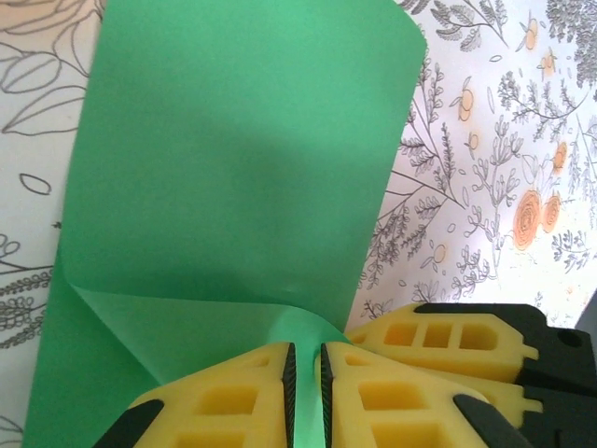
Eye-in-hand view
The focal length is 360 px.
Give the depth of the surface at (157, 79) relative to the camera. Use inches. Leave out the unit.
3.2
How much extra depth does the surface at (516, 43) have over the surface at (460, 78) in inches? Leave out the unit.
1.0
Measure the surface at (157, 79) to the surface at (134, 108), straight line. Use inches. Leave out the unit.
0.3
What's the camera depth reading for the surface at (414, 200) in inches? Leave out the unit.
5.9
